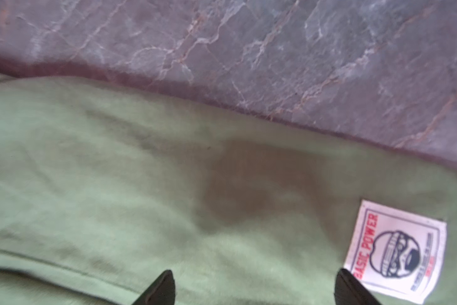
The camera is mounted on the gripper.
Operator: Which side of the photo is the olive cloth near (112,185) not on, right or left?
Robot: right
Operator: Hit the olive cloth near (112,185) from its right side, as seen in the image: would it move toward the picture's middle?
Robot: no
